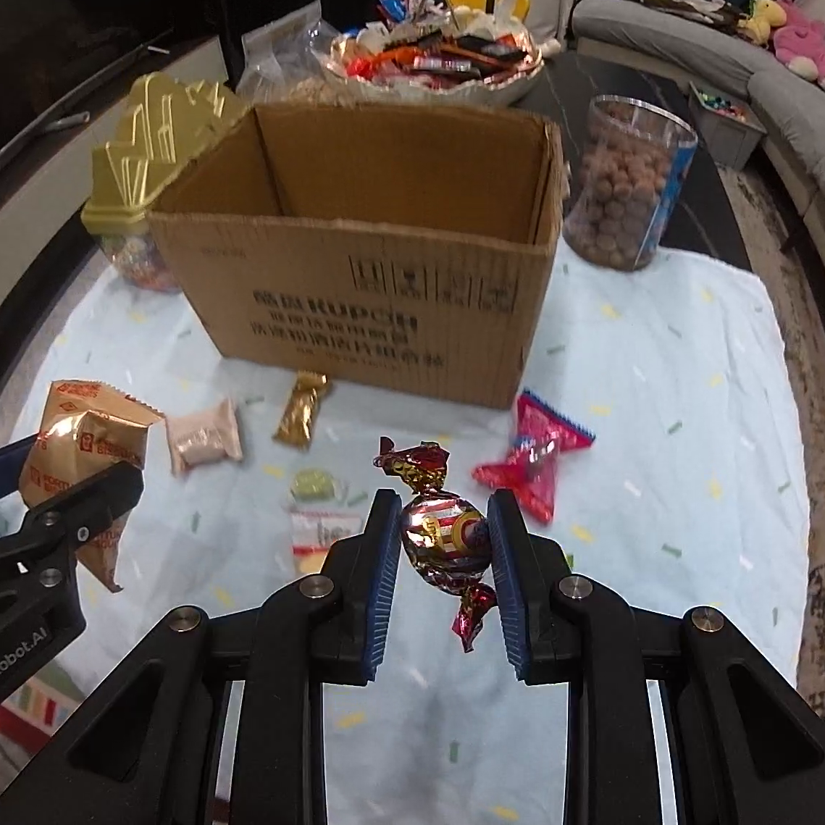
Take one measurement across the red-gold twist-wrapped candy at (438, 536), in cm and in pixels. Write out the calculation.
Real size ≈ 2.2 cm
Edges: (407, 554), (480, 513)
Apparent size = √((480 − 407)² + (554 − 513)²) = 84 px
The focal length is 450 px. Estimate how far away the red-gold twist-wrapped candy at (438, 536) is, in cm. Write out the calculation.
Distance = focal length × real size / apparent size = 450 × 2.2 / 84 = 11.8 cm
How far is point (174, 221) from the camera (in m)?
0.205
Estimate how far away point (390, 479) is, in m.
0.288
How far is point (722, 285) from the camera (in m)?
0.381
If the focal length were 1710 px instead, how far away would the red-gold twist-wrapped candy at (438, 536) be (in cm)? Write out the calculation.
Distance = focal length × real size / apparent size = 1710 × 2.2 / 84 = 44.8 cm
